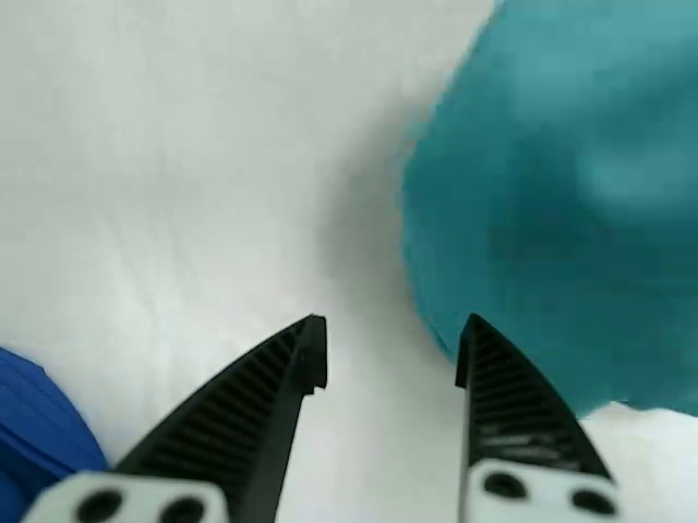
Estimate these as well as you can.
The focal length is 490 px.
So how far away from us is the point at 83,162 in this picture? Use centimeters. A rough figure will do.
21 centimeters
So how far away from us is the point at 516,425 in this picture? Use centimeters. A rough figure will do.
9 centimeters
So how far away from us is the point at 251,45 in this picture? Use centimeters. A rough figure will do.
21 centimeters
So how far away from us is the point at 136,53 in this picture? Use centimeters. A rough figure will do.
21 centimeters
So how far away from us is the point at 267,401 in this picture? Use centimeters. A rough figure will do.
10 centimeters
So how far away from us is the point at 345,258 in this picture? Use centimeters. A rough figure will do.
22 centimeters
